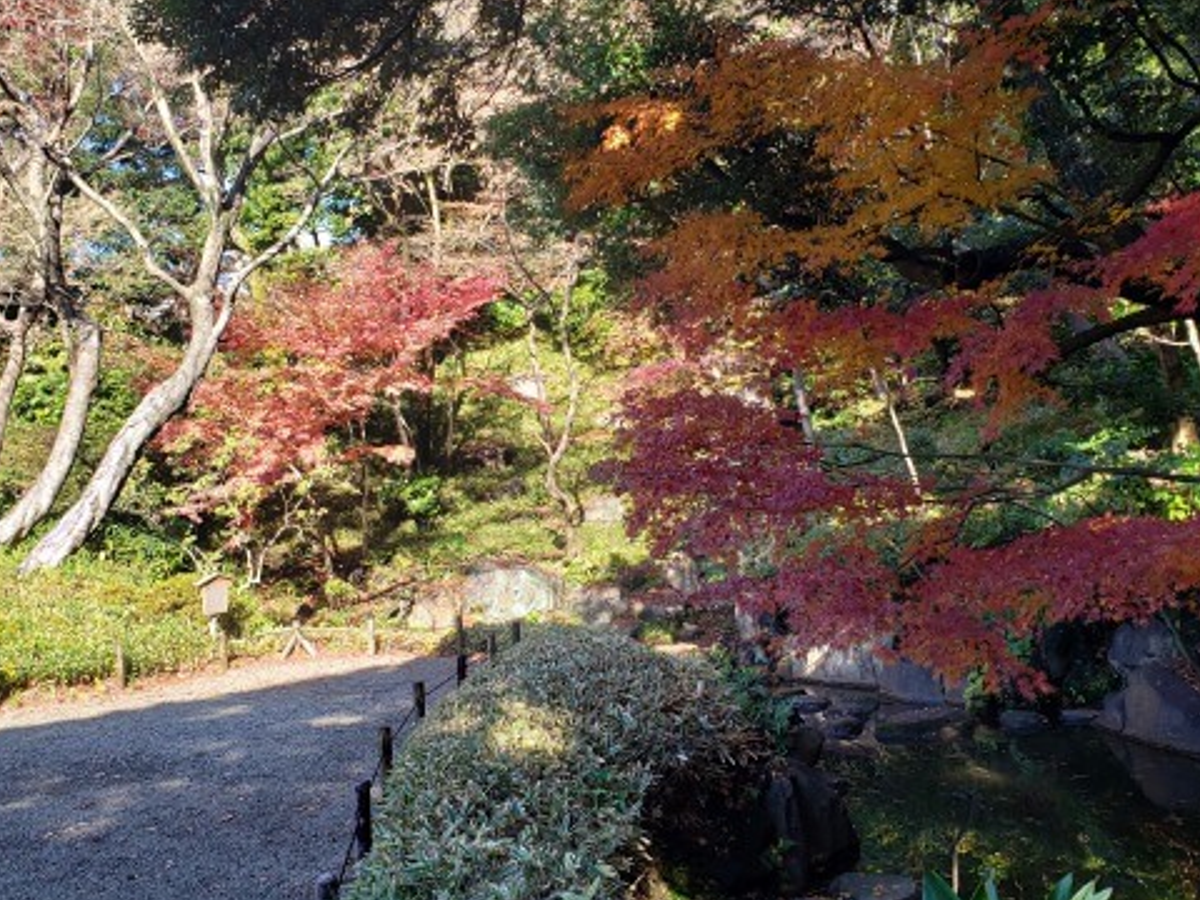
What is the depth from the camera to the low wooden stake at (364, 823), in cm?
449.6
